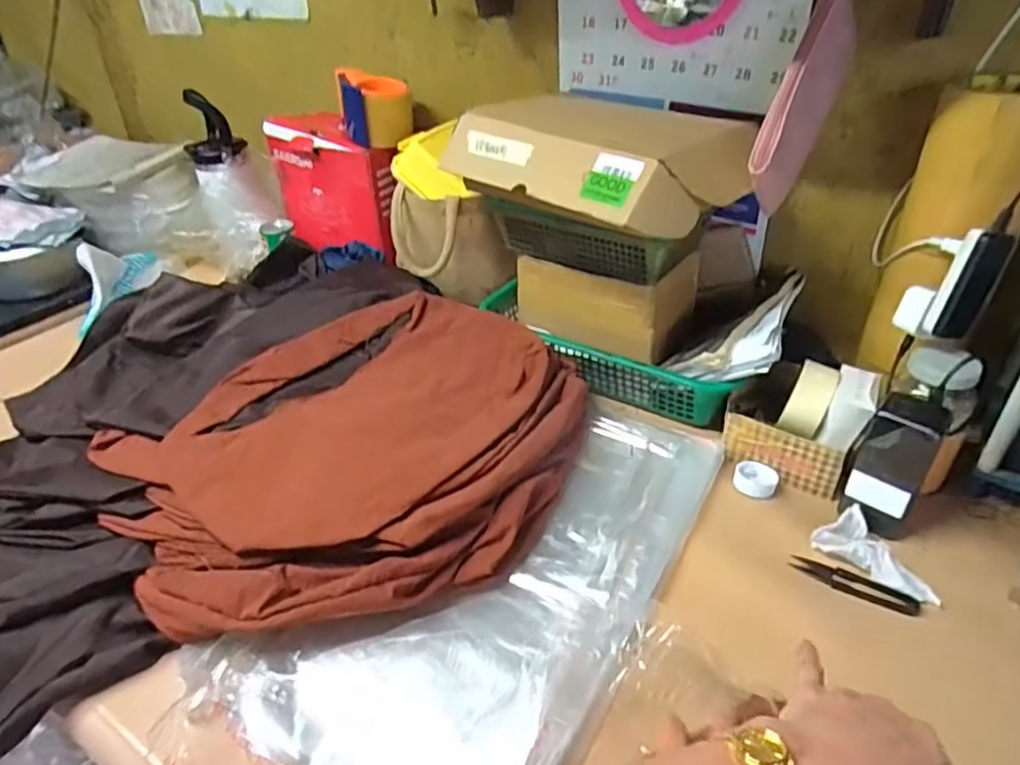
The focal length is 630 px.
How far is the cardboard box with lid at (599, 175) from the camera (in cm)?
69.3
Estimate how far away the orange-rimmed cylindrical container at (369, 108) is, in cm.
97.8
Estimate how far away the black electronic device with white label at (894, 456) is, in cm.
58.0
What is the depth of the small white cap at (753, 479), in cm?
65.5
